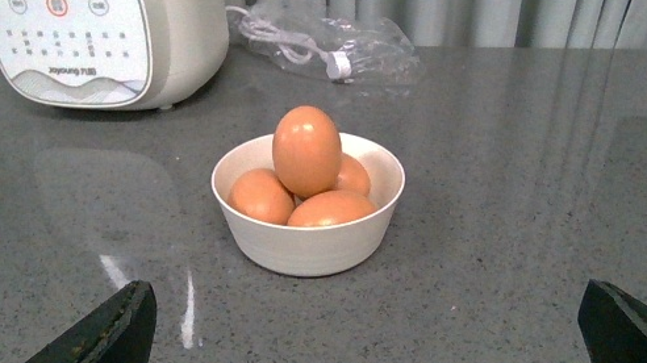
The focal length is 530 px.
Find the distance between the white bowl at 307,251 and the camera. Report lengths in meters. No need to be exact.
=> 0.29 m
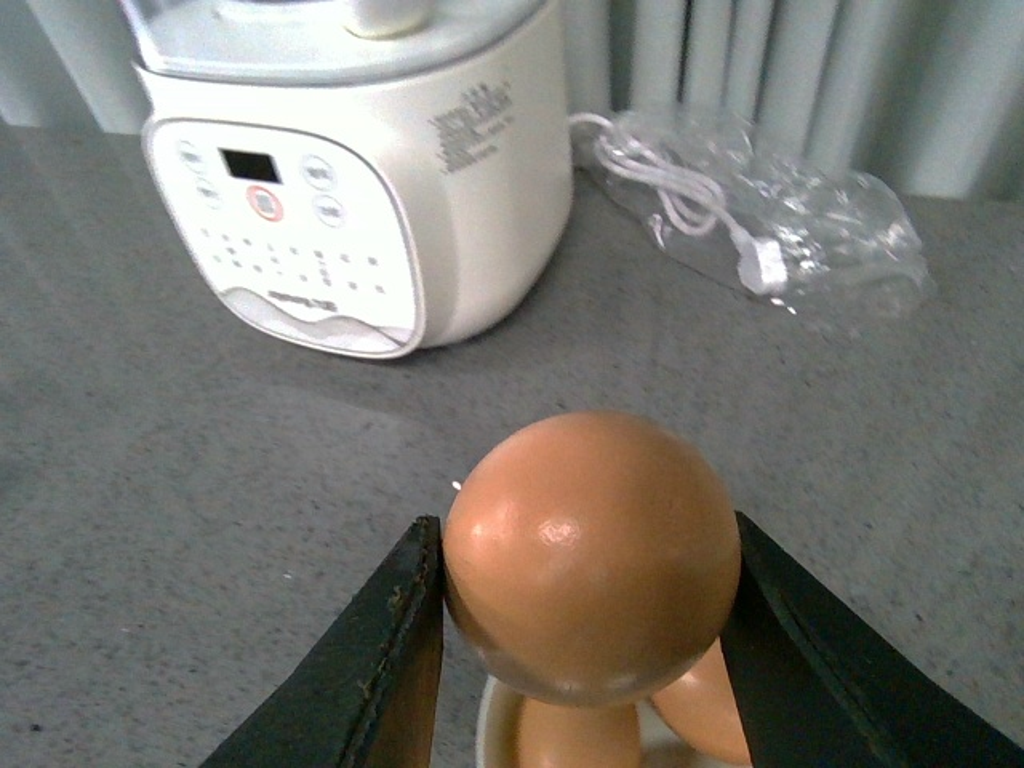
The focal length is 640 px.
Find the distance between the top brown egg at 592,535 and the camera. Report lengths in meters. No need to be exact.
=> 0.08 m
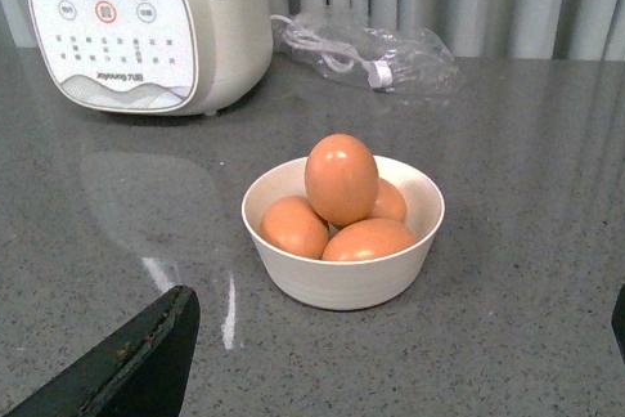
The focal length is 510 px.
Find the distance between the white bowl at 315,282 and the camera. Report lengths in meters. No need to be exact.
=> 0.28 m
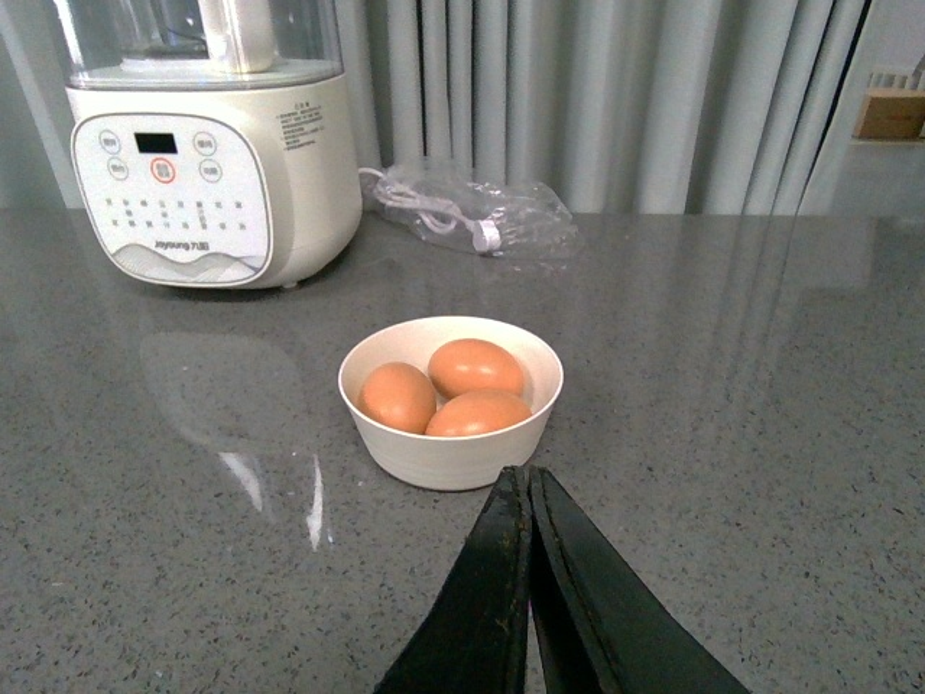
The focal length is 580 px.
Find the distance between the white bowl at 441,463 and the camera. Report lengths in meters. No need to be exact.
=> 0.27 m
